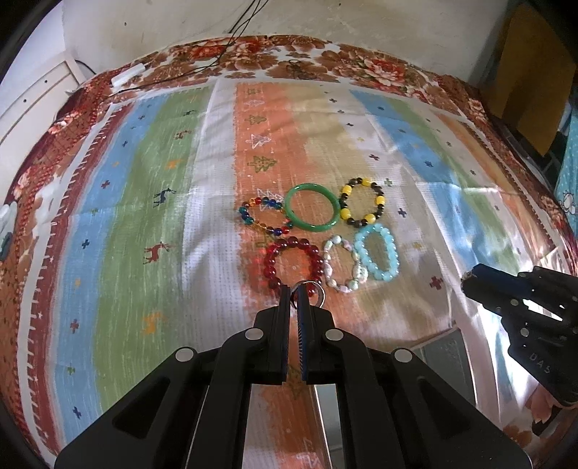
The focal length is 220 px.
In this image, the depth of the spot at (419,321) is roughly 214 millimetres.
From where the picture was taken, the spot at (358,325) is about 210 millimetres away.
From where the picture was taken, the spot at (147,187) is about 268 millimetres away.
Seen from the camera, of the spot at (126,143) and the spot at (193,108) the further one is the spot at (193,108).
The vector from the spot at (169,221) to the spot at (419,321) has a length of 322 millimetres.
